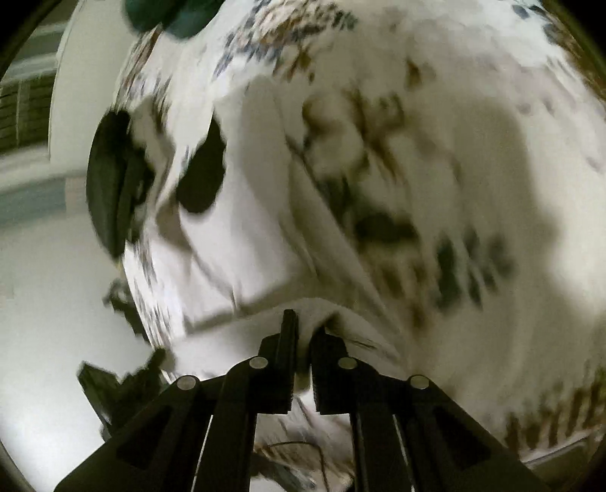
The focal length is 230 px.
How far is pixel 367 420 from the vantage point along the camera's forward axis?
49 millimetres

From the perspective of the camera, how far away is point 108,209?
15.94 inches

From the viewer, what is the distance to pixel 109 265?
163.2 cm

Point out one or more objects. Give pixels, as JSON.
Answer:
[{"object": "garment", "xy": [245, 211]}]
